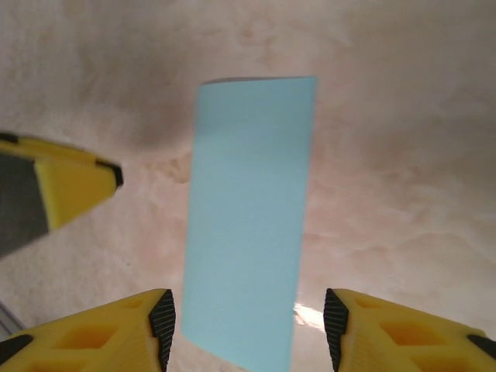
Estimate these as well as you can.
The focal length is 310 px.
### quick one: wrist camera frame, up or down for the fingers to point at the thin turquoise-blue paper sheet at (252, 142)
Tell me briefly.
In the picture, up.

